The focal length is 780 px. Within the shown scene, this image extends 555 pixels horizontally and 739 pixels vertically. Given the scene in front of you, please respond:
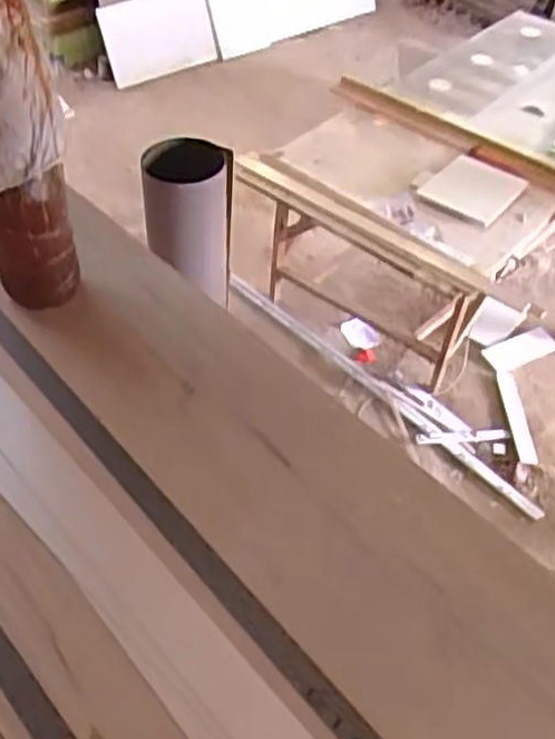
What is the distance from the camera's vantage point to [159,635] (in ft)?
1.925

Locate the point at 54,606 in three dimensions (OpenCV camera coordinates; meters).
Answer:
(-0.180, 0.192, 0.602)

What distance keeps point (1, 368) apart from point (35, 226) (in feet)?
0.475

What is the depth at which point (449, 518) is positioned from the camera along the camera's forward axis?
649 millimetres

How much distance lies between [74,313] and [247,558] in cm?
36.1

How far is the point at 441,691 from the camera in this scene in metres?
0.558

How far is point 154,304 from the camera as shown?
88.5cm

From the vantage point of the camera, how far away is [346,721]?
0.536 meters

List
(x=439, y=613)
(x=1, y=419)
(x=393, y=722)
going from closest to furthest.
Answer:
1. (x=393, y=722)
2. (x=439, y=613)
3. (x=1, y=419)

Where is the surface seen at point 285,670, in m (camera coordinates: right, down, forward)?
(0.006, 0.228, 0.564)

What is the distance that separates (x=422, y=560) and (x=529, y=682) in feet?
0.409

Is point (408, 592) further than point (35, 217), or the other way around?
point (35, 217)

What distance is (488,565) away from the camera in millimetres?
621

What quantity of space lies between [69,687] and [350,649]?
0.711 feet

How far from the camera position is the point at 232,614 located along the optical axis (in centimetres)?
59.8

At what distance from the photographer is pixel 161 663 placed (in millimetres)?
572

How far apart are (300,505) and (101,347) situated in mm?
288

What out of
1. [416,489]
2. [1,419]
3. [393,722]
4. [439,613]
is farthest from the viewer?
[1,419]

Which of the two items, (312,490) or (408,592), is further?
(312,490)

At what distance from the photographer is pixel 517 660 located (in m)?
0.568

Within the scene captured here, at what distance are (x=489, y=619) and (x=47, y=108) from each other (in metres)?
0.569

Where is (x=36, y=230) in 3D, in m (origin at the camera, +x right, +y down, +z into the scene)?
(-0.240, -0.135, 0.790)

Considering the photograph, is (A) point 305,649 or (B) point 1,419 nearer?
(A) point 305,649
